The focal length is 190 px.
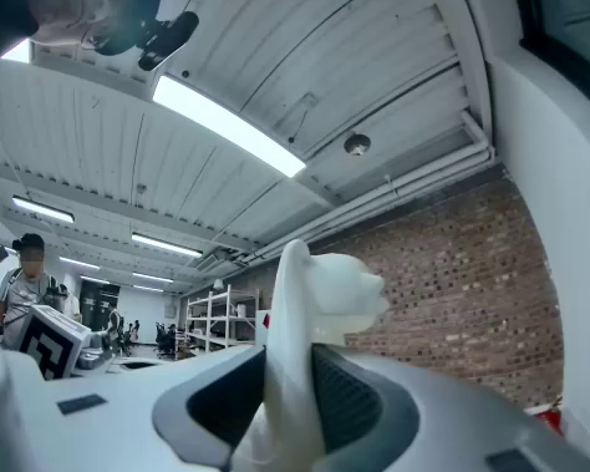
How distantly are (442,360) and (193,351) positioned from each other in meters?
4.484

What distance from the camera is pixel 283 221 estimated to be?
113.67 inches

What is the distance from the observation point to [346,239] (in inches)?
93.35

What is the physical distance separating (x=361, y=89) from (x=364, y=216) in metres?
1.315

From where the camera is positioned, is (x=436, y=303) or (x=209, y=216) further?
(x=209, y=216)

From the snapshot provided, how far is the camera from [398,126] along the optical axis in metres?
1.464

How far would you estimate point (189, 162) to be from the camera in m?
1.735

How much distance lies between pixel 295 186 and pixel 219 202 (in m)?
1.094

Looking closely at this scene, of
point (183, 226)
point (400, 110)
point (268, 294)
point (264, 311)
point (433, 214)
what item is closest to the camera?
point (400, 110)

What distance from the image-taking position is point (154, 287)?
171.29 inches

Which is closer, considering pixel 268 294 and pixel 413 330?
pixel 413 330

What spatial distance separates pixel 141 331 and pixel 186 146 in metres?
5.435

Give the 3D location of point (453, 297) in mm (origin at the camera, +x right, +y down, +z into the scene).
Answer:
(1414, 517, 1322)

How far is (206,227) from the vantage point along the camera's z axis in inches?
113.97

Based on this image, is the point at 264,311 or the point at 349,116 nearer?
the point at 349,116

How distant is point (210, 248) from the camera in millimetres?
3516

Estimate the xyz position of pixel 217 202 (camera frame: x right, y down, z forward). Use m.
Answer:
(-1.024, -0.453, 2.358)

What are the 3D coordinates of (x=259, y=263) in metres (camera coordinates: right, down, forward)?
(-0.669, 0.514, 3.454)

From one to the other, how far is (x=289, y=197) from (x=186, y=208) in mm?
1456

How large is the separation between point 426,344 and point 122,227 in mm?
4615

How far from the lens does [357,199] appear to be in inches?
74.92

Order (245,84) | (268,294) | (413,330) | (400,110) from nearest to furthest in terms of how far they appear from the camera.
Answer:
1. (245,84)
2. (400,110)
3. (413,330)
4. (268,294)

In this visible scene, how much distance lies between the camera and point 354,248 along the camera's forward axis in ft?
7.389
